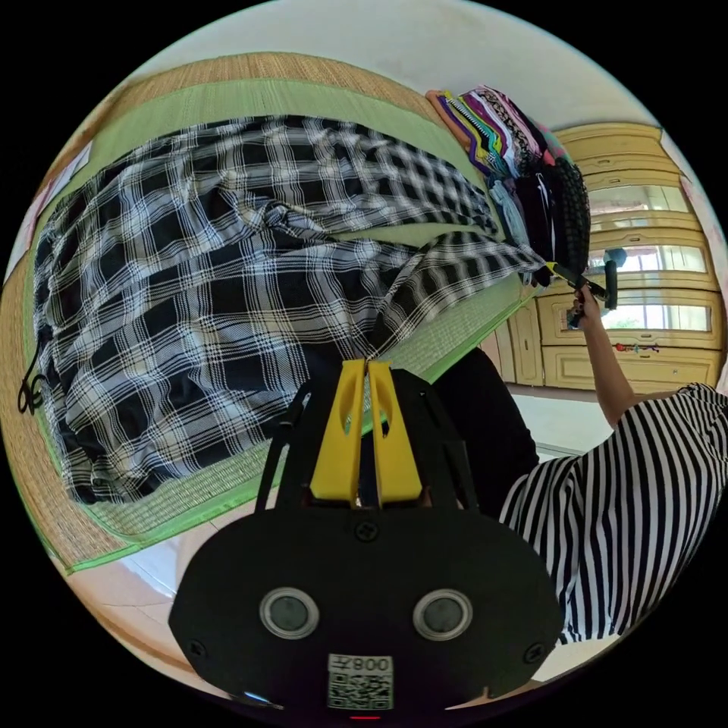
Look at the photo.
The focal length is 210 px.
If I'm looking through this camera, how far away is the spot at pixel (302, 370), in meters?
0.171m

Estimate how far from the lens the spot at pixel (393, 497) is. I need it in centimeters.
6.1cm

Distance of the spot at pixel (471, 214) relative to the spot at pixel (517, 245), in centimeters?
23.5cm

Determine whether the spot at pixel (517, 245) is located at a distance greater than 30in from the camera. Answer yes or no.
no

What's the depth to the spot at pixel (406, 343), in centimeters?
22.8cm

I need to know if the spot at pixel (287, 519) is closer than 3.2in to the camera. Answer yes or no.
yes

